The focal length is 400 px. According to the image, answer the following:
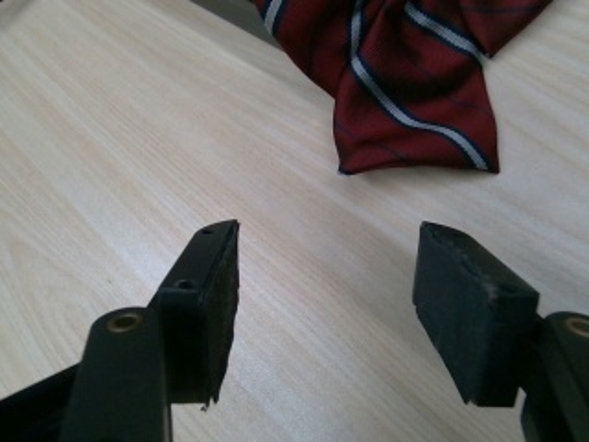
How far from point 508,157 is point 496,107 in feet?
0.07

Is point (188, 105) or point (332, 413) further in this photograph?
point (188, 105)

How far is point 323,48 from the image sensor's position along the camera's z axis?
0.15m

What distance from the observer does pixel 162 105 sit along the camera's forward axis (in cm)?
20.0

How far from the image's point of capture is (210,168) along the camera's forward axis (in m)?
0.18

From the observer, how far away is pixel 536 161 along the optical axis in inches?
5.85

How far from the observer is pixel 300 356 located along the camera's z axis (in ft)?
0.51

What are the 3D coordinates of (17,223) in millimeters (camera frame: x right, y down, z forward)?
(-146, 1, 207)

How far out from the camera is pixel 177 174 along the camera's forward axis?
0.618 feet

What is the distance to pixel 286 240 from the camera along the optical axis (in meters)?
0.17

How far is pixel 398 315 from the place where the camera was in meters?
0.15

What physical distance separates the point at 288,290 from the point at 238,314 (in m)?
0.02

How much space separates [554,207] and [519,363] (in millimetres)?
93

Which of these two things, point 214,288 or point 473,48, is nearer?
point 214,288

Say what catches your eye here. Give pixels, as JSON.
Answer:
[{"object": "striped tie", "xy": [396, 83]}]

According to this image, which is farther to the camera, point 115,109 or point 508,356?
point 115,109

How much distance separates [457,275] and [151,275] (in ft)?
0.46

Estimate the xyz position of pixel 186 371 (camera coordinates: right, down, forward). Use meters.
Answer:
(-0.020, 0.027, 0.072)
